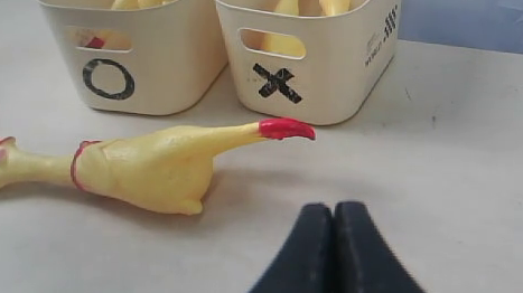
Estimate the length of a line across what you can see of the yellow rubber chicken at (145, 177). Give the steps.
Actual span ~ 6.8 cm
Opposite edges: (143, 135), (148, 209)
Span in pixels = sqrt((148 - 143)**2 + (209 - 135)**2) = 74 px
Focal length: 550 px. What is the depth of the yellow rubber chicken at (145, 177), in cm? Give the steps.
Distance = focal length * actual span / span in pixels = 550 * 6.8 / 74 = 50.5 cm
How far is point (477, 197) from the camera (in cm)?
53.2
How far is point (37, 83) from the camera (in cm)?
74.1
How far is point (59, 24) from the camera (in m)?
0.604
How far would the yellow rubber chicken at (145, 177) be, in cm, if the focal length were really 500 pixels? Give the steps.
Distance = focal length * actual span / span in pixels = 500 * 6.8 / 74 = 45.9 cm
